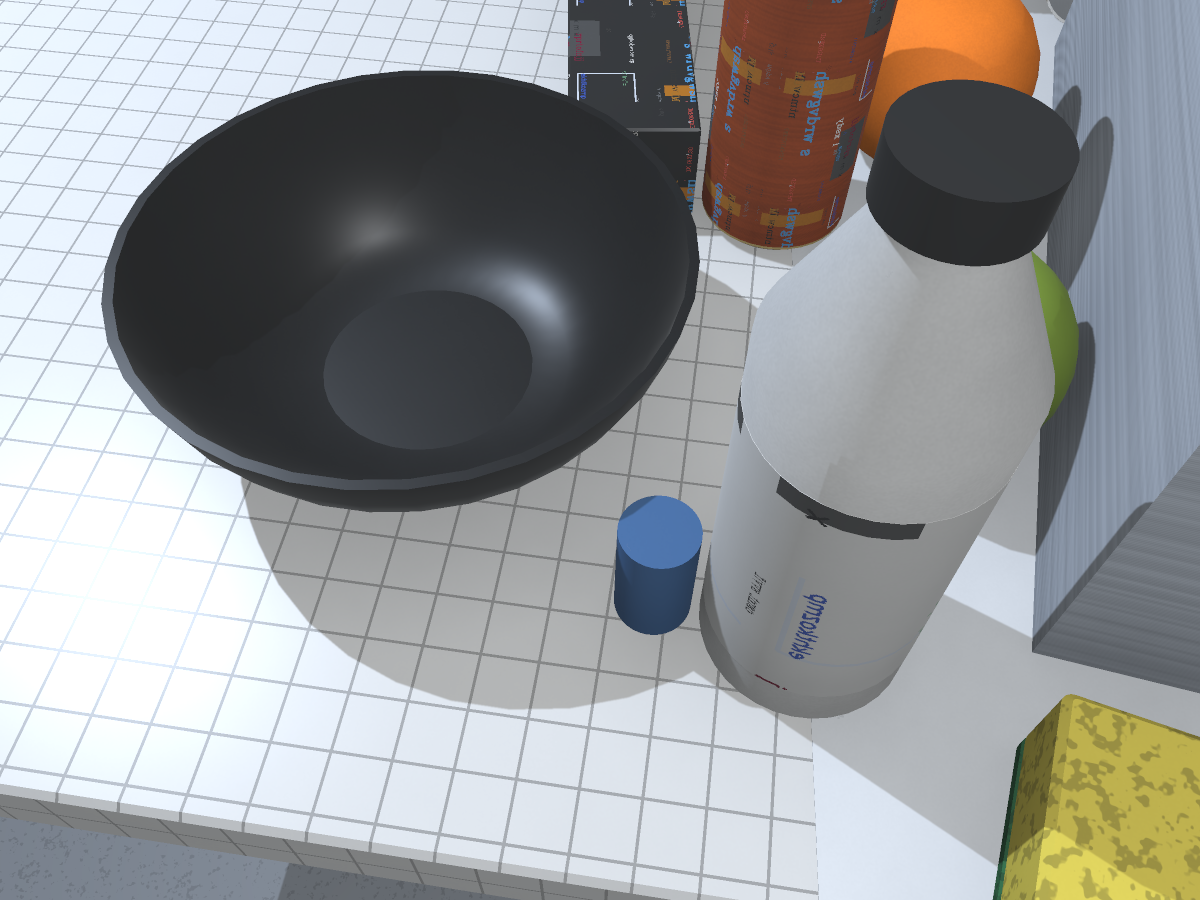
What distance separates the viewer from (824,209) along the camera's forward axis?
0.37 meters

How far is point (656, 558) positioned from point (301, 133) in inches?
7.66

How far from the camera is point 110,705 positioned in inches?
11.11

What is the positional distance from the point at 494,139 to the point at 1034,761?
25.5 cm

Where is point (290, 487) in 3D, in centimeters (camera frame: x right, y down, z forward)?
(-7.7, 0.9, 26.1)

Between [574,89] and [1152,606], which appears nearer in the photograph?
[1152,606]

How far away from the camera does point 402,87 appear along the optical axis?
1.161 feet

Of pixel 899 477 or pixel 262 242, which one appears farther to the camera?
pixel 262 242

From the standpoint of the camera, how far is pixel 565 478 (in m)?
0.33

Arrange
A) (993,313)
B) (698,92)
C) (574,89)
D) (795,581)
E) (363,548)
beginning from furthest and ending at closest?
(698,92) > (574,89) > (363,548) > (795,581) > (993,313)

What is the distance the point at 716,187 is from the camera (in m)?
0.38

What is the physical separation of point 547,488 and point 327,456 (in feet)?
0.22

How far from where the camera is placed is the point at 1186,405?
0.23 metres

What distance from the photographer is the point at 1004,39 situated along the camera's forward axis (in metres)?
0.36

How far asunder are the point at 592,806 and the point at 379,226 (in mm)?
211

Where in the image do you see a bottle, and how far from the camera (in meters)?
(886, 402), 0.183 meters

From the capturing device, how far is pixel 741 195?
0.37 m

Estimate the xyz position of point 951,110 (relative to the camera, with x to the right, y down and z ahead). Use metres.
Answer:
(0.056, -0.054, 0.168)

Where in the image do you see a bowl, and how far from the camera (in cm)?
[402, 288], 36.7 cm
